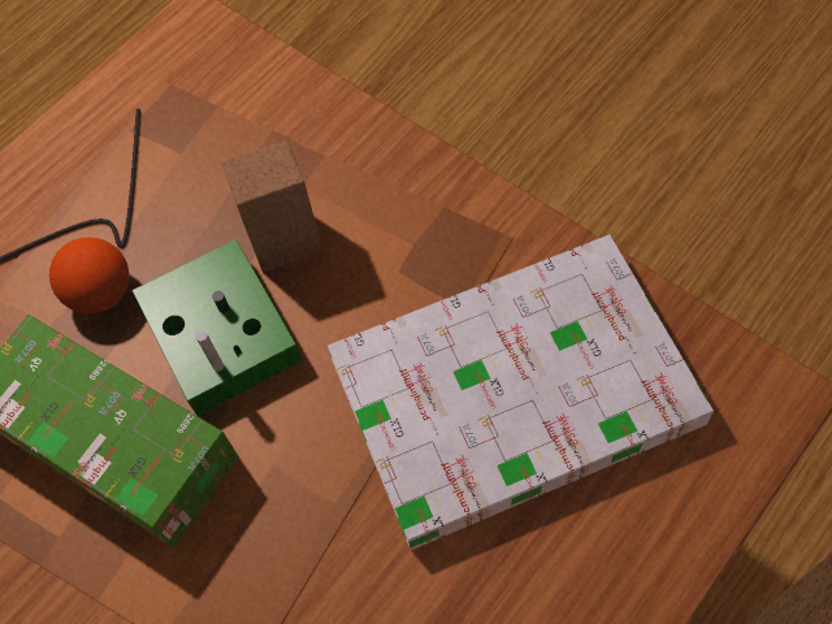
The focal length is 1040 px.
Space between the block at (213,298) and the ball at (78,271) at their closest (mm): 9
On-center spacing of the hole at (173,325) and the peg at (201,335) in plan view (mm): 53
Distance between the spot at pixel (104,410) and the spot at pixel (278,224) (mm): 195
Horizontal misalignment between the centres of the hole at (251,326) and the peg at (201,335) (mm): 41
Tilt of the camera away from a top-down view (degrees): 27
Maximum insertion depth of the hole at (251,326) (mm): 16
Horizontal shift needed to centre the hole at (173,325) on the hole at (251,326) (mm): 63
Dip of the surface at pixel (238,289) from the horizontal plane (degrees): 0
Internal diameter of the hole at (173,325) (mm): 18
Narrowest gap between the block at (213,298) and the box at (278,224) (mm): 7
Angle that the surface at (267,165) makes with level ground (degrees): 0
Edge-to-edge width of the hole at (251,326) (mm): 15
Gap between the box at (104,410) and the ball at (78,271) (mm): 26
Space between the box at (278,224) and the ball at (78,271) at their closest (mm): 101
